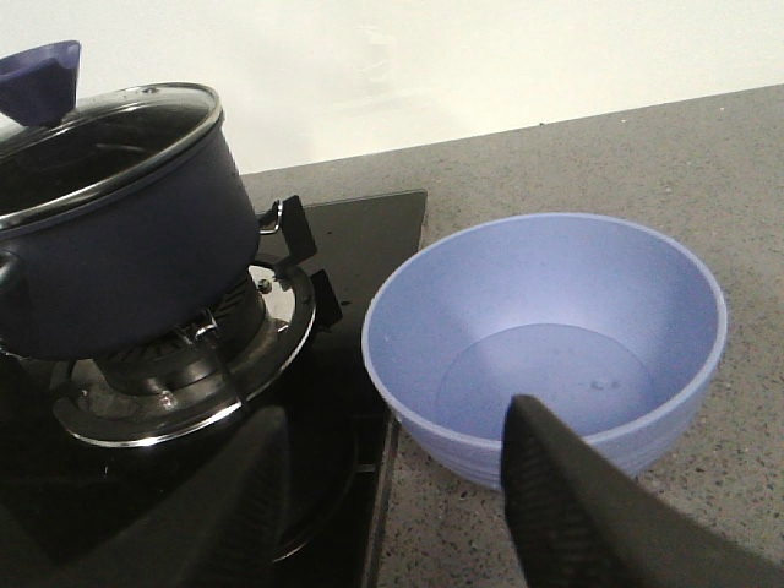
> If the pot at (129, 227) gets towed away from the middle of the image, which side goes first, left or right?
[A] right [B] left
[B]
> Of the two upright gridlines in a rule-of-thirds overlay, which one, right or left, is more distant from the light blue bowl at (589, 312)?
[A] right [B] left
[B]
